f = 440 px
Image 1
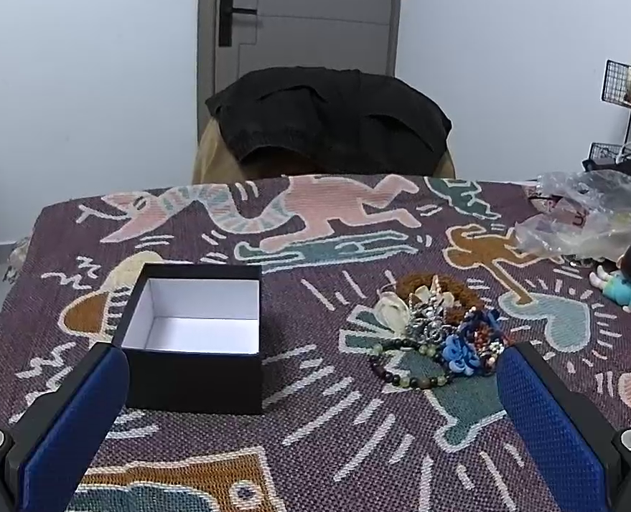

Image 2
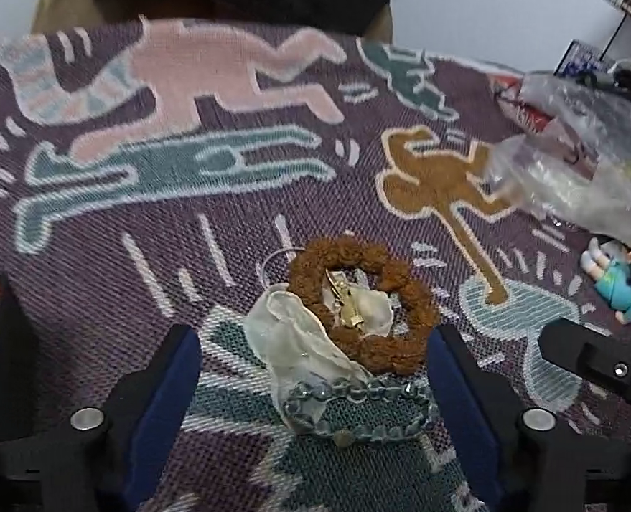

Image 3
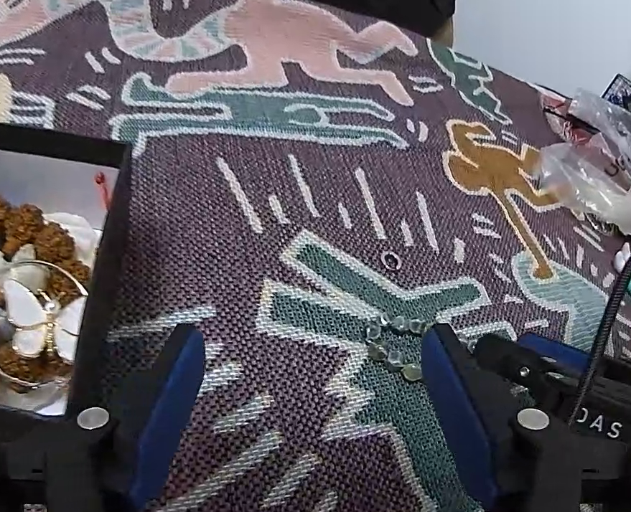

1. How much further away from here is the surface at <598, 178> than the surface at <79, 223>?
19.9 centimetres.
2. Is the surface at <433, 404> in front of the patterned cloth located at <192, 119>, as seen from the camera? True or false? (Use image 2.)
True.
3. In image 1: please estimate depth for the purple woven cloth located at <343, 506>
24.3 centimetres.
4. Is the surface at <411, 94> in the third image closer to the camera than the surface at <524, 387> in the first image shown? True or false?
False.
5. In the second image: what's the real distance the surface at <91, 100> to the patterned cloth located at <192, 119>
8.7 centimetres.
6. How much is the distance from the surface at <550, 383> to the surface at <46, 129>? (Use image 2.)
39.4 centimetres.
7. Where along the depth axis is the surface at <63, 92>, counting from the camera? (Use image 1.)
146.5 centimetres.
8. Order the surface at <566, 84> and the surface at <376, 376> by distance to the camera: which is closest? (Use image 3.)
The surface at <376, 376>.
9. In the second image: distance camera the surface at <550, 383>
25.5 centimetres.
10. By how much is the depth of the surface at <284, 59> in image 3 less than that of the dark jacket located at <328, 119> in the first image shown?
45.8 centimetres.
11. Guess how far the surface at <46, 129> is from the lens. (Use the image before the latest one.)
27.2 centimetres.
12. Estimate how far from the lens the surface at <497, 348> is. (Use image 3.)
21.1 centimetres.
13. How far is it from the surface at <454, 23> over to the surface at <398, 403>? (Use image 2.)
110.2 centimetres.
